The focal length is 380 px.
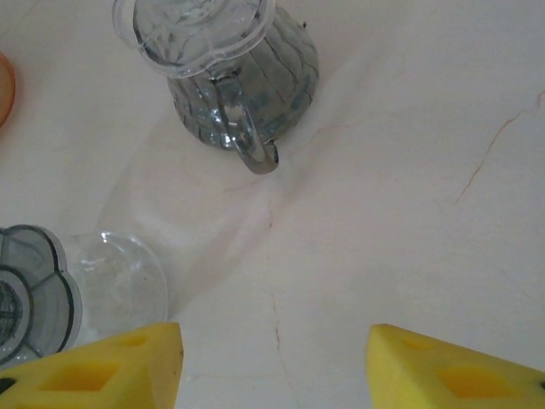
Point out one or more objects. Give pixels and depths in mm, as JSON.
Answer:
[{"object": "table", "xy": [423, 170], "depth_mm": 247}]

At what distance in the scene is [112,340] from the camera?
78 millimetres

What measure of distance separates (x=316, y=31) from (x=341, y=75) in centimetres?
4.3

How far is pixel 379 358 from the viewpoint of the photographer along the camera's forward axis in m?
0.09

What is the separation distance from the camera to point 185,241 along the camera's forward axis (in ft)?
0.92

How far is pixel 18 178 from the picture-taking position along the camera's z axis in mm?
332

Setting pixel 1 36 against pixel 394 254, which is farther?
pixel 1 36

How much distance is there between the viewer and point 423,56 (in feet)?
0.86

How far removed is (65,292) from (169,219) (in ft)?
0.36

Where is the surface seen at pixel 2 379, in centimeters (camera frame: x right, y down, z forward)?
(-4.6, 3.0, 6.3)

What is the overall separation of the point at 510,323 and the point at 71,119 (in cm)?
36.8

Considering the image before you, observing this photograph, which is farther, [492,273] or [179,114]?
[179,114]

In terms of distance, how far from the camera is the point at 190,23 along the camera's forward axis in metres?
0.19

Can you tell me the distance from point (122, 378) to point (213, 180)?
0.23 metres

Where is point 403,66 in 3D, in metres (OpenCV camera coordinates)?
(0.093, -0.098, 0.264)

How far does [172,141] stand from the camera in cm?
29.9

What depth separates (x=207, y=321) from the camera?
26.3cm

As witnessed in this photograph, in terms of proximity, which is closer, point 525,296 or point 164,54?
point 164,54
